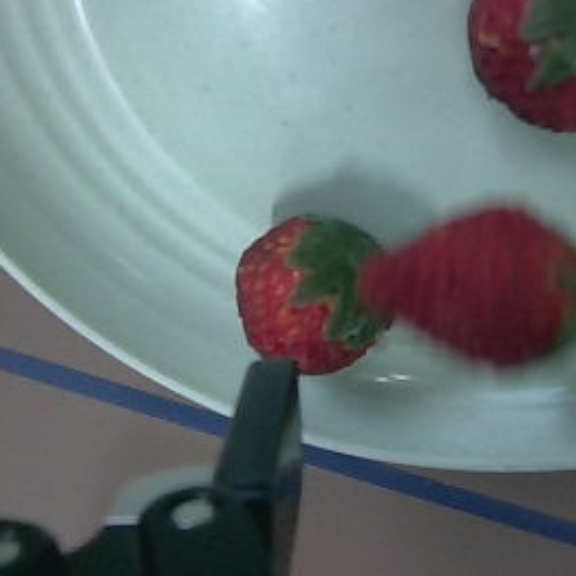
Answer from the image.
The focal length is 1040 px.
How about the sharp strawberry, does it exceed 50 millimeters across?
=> no
